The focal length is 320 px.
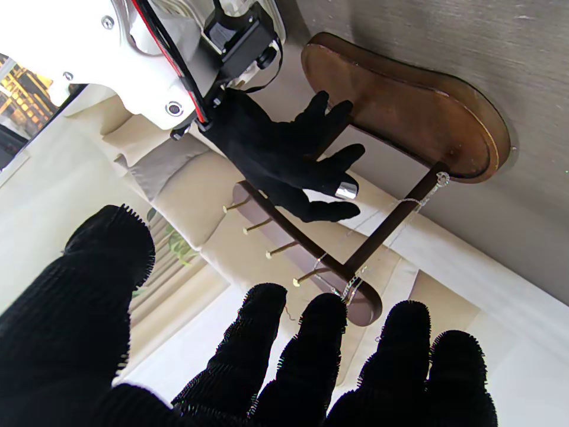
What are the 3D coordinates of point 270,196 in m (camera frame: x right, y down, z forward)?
(-0.014, -0.016, 0.314)

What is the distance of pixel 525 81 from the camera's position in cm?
20.3

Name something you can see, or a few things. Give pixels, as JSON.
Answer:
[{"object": "necklace", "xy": [419, 204]}]

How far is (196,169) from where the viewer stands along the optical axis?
641 millimetres

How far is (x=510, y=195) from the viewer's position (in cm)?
30.9

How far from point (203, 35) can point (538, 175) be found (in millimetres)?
272

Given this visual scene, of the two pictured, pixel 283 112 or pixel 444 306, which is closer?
pixel 444 306

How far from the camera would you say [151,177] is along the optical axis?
0.645 m

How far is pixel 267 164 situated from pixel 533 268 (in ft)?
1.132

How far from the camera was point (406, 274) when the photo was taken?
0.489m

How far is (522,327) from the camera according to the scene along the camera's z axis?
41.8cm

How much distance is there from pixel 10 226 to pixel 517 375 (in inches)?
38.43

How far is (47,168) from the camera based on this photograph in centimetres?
71.0

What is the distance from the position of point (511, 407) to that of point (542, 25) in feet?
1.377

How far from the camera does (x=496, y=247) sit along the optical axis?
41.8 centimetres

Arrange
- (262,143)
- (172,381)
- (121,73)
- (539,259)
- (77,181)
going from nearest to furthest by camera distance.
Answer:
(121,73)
(262,143)
(539,259)
(172,381)
(77,181)

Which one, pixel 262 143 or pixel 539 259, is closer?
pixel 262 143

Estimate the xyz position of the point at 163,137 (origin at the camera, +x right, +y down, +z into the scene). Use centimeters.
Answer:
(-26.3, -16.4, 69.7)
